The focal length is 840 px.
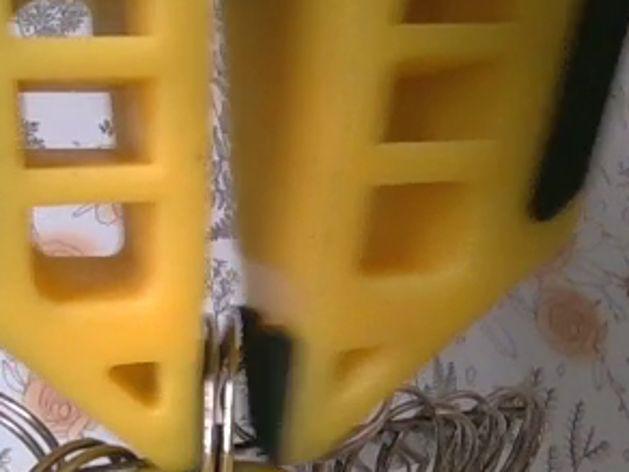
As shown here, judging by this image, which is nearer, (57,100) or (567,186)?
(567,186)

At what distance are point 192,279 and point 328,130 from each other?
0.057 feet

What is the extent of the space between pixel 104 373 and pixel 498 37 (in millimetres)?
45

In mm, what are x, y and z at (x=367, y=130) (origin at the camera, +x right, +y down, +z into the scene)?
(4, -9, 72)

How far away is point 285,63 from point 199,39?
0.058 ft

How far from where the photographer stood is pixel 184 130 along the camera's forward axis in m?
0.067

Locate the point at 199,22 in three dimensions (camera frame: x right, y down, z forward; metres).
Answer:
(-0.009, -0.017, 0.064)

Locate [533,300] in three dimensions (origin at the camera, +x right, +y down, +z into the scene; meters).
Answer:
(0.086, 0.025, 0.354)

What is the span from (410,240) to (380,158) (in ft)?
0.042

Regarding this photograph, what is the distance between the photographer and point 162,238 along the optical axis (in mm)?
71

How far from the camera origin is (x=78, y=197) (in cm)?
6.7

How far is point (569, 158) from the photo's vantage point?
80mm

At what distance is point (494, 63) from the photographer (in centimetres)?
7.4

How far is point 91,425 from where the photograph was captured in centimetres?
29.3

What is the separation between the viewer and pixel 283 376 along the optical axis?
82 millimetres

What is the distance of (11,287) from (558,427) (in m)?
0.299

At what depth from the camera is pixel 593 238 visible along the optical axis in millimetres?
371

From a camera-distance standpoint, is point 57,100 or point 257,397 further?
point 57,100

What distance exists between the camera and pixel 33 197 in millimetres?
66

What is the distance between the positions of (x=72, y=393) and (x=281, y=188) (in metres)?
0.028

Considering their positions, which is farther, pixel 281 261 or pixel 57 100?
pixel 57 100
